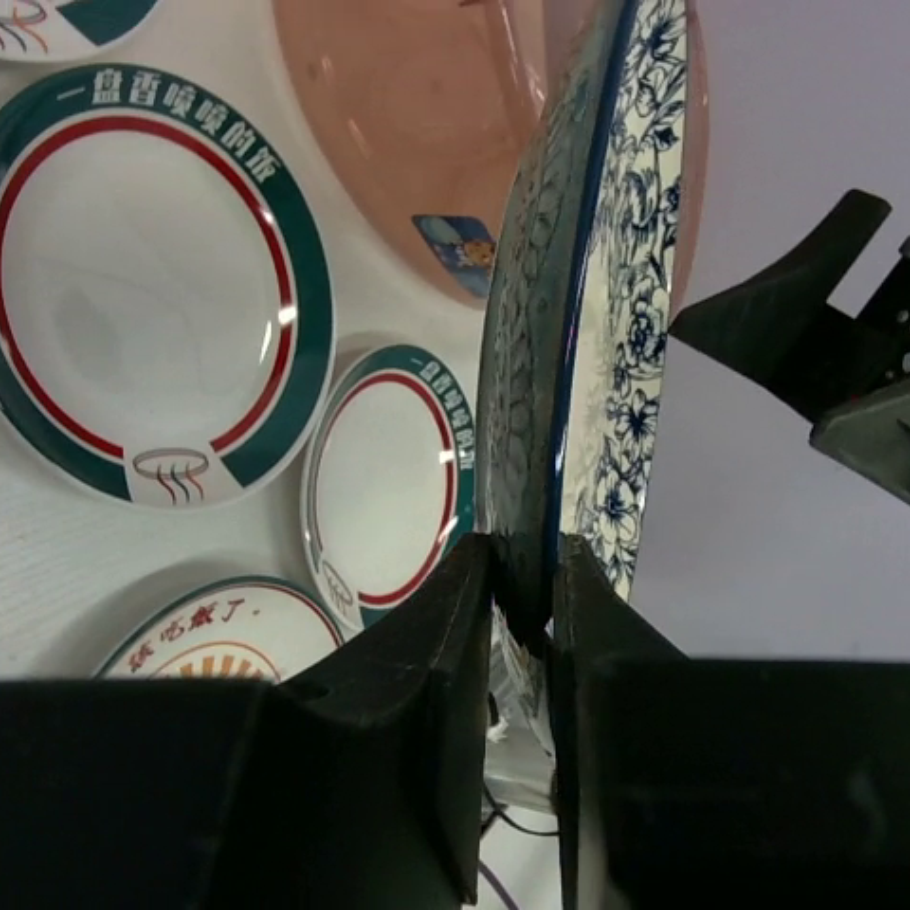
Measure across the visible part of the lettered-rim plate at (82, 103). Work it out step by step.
Physical span ≈ 19.1 cm
Opposite edges: (40, 84), (244, 493)
Span in the image = √((244 − 40)² + (493 − 84)²) = 457 px
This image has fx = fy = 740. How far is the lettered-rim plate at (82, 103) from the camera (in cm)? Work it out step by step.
Distance from the camera = focal length × physical span ÷ span in the image = 740 × 19.1 ÷ 457 = 30.9 cm
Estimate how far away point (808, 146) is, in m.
0.703
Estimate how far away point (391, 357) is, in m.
0.494
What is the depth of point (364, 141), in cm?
42.7
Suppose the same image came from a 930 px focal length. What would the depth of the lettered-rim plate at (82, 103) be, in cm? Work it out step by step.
Distance from the camera = focal length × physical span ÷ span in the image = 930 × 19.1 ÷ 457 = 38.9 cm
